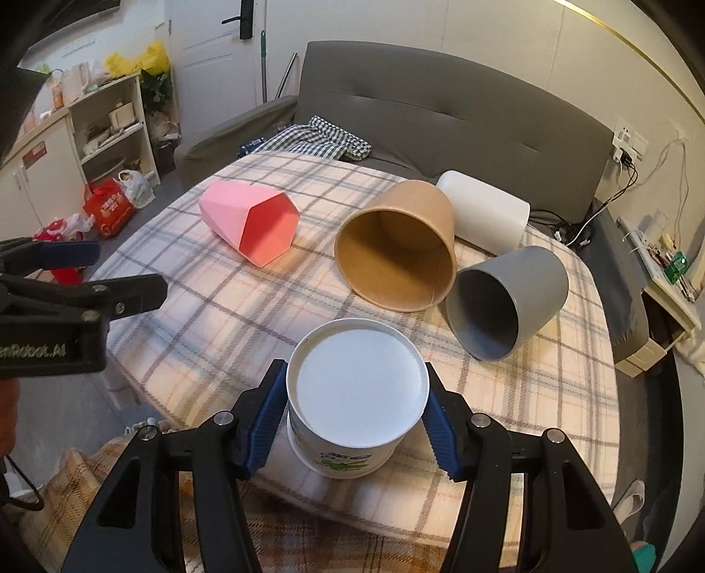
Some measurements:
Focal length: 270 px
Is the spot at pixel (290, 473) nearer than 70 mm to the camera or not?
no
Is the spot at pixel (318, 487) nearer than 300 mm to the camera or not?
yes
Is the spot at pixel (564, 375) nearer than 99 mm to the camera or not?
no
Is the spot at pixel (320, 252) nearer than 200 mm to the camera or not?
no
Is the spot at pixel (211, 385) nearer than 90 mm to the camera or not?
no
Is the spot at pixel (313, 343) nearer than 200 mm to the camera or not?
yes
